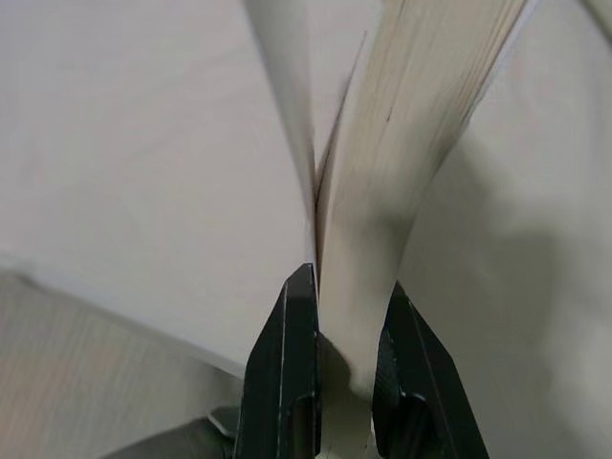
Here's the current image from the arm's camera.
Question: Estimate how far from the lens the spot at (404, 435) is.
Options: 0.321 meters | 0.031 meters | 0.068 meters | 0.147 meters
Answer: 0.068 meters

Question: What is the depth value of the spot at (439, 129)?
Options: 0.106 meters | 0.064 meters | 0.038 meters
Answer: 0.064 meters

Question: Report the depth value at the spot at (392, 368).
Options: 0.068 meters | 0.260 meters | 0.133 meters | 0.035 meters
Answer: 0.068 meters

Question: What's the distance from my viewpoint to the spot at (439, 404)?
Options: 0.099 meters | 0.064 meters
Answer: 0.064 meters

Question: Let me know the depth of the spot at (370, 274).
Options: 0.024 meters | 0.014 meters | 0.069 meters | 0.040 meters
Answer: 0.069 meters

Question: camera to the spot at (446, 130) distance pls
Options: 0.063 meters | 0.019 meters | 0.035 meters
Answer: 0.063 meters

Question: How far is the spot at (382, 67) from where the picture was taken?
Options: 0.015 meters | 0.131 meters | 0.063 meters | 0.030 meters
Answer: 0.063 meters

